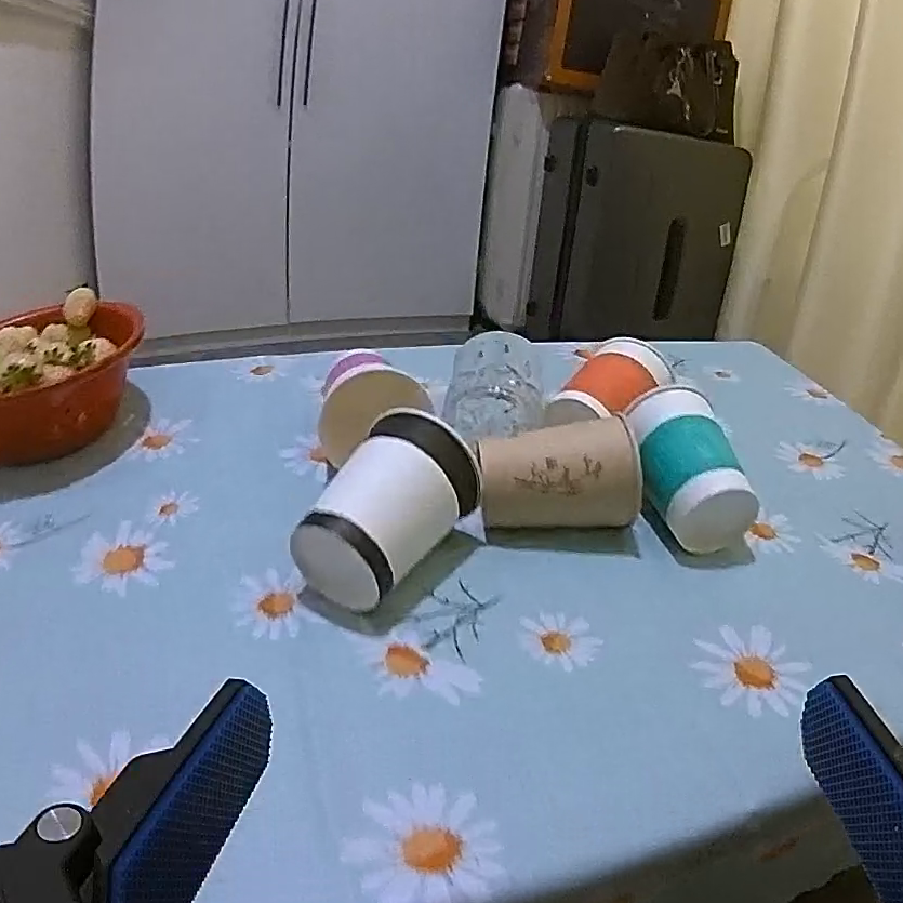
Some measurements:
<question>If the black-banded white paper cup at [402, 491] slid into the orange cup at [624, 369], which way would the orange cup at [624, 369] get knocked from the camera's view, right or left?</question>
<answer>Right.</answer>
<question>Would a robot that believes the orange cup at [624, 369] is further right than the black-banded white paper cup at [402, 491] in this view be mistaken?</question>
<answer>No.</answer>
